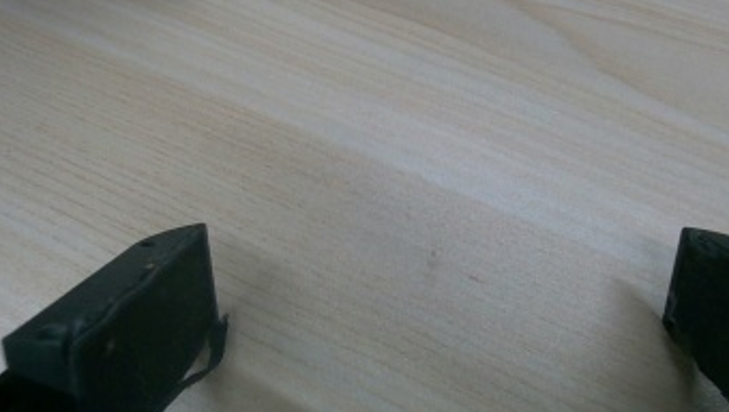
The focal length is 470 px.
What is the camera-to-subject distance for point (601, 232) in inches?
4.80

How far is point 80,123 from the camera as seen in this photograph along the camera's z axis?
150 mm

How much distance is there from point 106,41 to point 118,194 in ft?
0.207

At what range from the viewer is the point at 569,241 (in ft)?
0.398

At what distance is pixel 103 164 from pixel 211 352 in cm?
7.8

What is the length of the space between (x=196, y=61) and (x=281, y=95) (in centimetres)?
3.4

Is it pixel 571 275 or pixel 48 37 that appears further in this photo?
pixel 48 37

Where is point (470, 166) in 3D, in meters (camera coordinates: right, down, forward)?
(0.031, -0.012, 0.134)

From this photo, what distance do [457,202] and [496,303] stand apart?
0.030 metres

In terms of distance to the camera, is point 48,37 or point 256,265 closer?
point 256,265

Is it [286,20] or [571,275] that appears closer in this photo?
[571,275]

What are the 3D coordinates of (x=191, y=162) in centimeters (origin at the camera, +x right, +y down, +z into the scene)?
(-5.0, -1.3, 14.1)

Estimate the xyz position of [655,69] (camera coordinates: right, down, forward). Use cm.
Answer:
(9.6, -4.5, 14.7)

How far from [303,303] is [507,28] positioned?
115mm

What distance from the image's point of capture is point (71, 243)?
0.132m

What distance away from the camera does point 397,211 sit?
12.9cm

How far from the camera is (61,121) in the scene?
0.495 feet

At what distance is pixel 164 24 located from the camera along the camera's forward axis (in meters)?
0.169

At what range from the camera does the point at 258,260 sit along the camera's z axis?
0.125m

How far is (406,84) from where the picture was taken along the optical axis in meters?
0.150

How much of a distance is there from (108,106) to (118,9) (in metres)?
0.045
